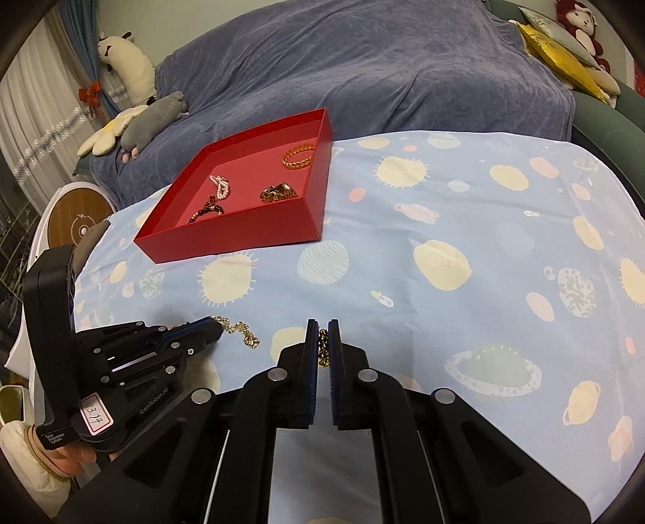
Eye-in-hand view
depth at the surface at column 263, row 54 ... 0.83 m
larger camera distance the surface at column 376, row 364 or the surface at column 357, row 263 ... the surface at column 357, row 263
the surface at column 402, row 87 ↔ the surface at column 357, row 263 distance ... 0.69 m
